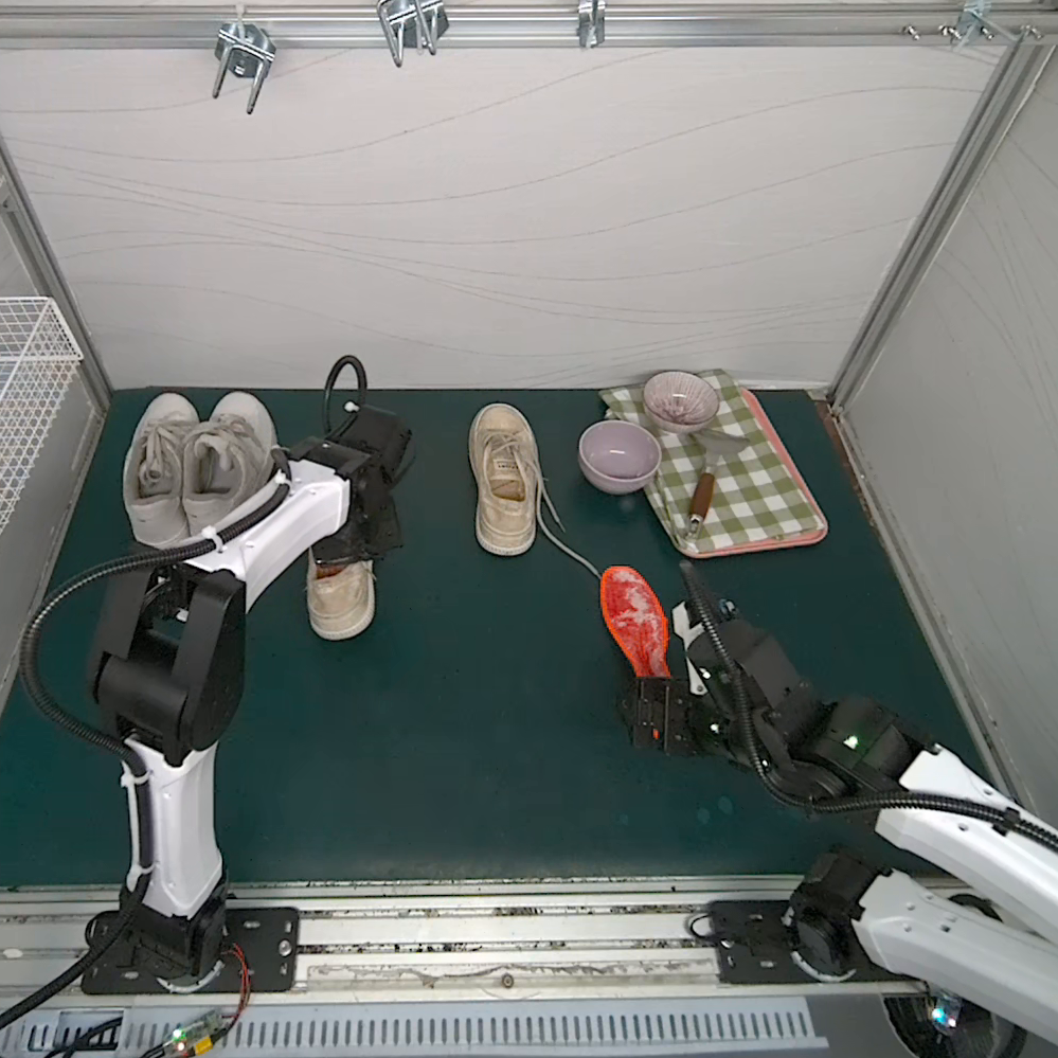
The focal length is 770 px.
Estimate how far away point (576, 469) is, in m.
1.102
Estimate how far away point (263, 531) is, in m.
0.590
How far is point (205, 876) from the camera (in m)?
0.645
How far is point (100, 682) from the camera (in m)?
0.533
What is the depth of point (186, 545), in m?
0.554
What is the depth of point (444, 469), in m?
1.138
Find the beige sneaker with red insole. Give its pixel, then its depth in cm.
(502, 437), 107.9 cm
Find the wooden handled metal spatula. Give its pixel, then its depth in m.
(717, 448), 1.136 m
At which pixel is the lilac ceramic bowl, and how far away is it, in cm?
(616, 455), 112.5 cm
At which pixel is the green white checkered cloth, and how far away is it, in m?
(739, 502), 1.096 m
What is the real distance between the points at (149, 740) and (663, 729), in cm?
43.8
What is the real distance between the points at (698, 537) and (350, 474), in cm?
56.8
